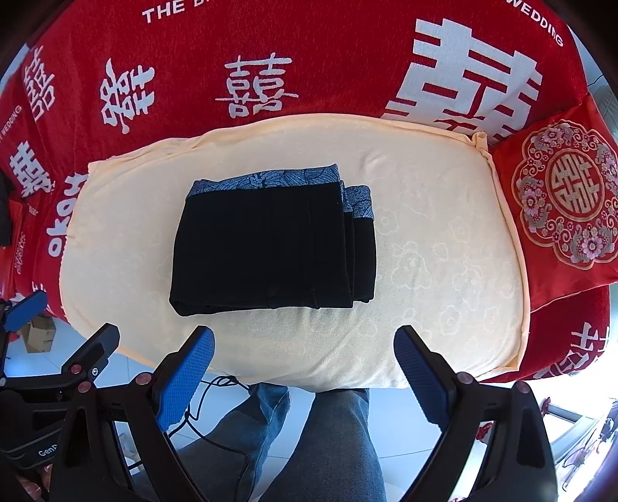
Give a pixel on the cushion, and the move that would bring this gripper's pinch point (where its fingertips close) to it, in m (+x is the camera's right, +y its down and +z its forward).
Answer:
(444, 251), offset (0.264, -0.055, 0.260)

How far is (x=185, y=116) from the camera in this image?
0.42 metres

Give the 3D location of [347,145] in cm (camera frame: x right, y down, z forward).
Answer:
(9.0, -23.8, 43.7)

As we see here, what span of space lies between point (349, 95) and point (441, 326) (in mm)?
484

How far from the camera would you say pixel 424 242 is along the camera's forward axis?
39.5 cm

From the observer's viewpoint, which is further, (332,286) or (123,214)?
(123,214)

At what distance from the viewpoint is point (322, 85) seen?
0.38 metres

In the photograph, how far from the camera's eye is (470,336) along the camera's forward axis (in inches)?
14.06

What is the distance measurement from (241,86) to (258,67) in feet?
0.18

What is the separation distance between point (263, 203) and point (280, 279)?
113mm

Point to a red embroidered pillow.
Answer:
(560, 201)

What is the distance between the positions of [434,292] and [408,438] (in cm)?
91.8

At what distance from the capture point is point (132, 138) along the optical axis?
1.463 ft

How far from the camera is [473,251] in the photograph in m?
0.39

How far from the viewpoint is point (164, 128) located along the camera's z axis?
444 millimetres

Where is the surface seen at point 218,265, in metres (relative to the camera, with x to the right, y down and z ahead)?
(-0.124, 0.005, 0.332)

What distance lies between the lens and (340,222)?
31.8cm

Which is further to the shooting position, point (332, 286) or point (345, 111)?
point (345, 111)
